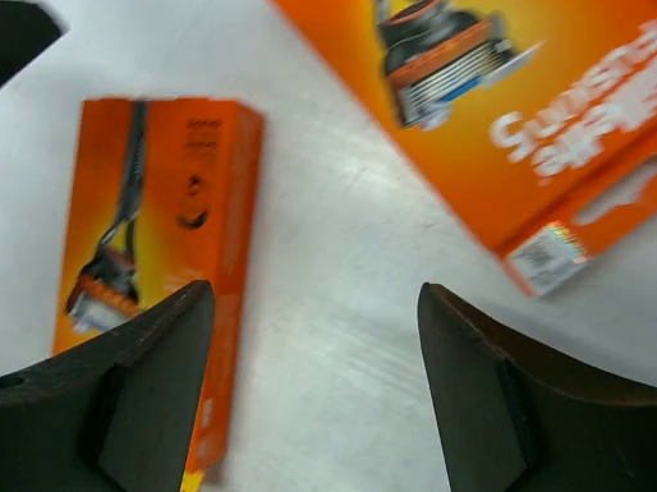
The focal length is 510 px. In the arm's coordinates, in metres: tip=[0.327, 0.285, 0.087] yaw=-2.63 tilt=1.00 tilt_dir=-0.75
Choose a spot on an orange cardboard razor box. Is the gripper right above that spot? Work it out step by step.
Orange cardboard razor box: at (552, 99)
Going straight down, the gripper lands at: (386, 275)
Error right in the image ≈ 0.069 m
Error up in the image ≈ 0.066 m
Image right, in the arm's axes = (cos(yaw), sin(yaw)) = (cos(-2.63), sin(-2.63)) = (-0.872, -0.490)
Image up, in the arm's axes = (-sin(yaw), cos(yaw)) = (0.490, -0.872)
Move = error right × image right + error up × image up = 0.069 × (-0.872, -0.490) + 0.066 × (0.490, -0.872) = (-0.028, -0.091) m
New position = tip + move = (0.327, 0.285) + (-0.028, -0.091) = (0.299, 0.194) m
Distance to move = √((-0.028)² + (-0.091)²) = 0.095 m
Lined up (within 0.02 m)? 0.095 ≥ 0.02, so no
